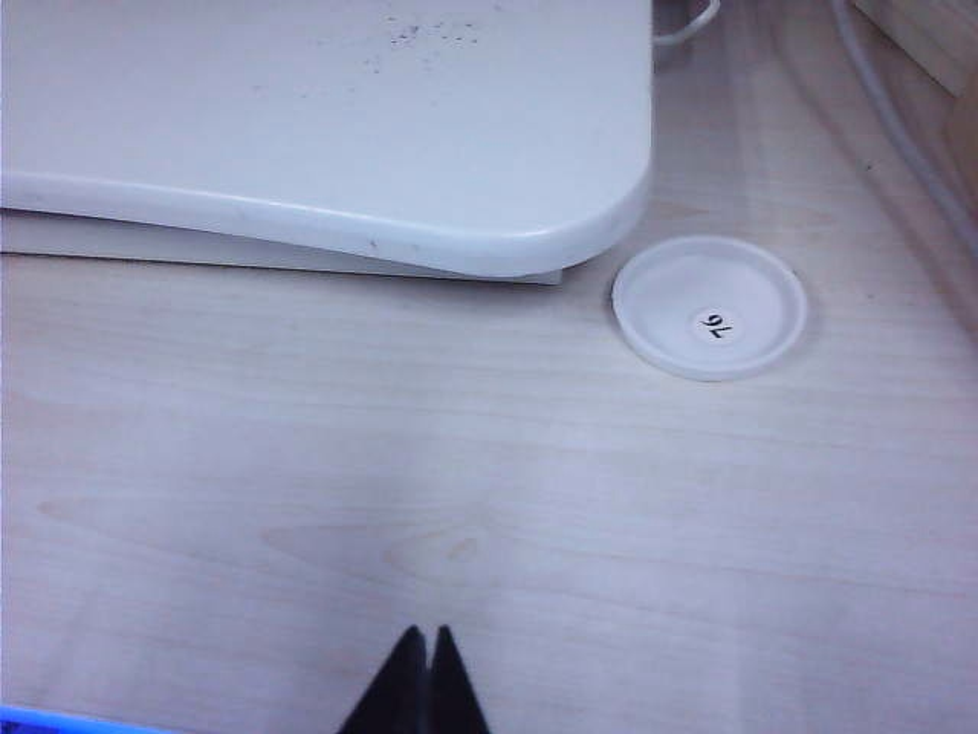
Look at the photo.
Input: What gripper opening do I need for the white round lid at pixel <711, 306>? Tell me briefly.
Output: Around 7.0 centimeters across.
